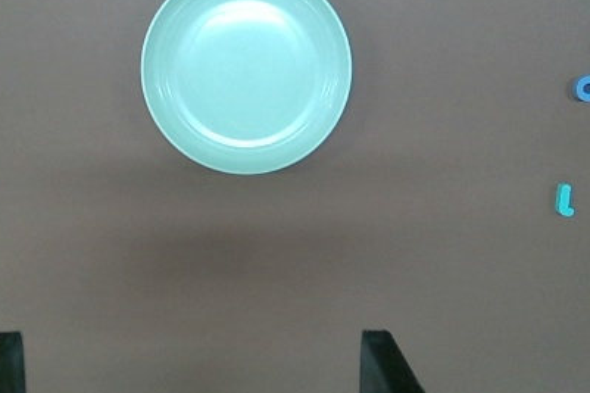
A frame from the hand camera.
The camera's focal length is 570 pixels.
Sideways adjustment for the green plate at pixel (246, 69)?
Right by 0.026 m.
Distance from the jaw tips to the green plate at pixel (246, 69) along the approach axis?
0.399 m.
